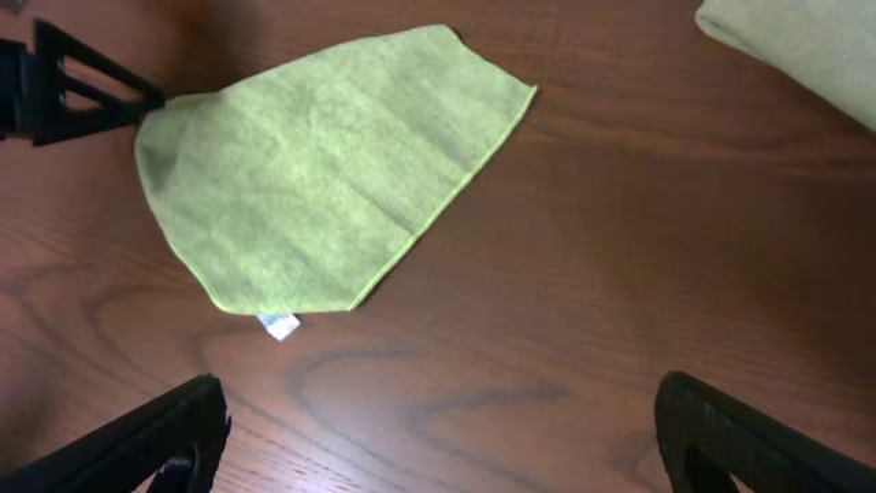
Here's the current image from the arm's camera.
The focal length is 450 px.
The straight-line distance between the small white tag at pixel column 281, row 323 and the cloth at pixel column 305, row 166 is 13.3 cm.
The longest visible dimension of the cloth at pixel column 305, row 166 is 31.6 cm.
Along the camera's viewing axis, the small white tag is 34.9 cm out.
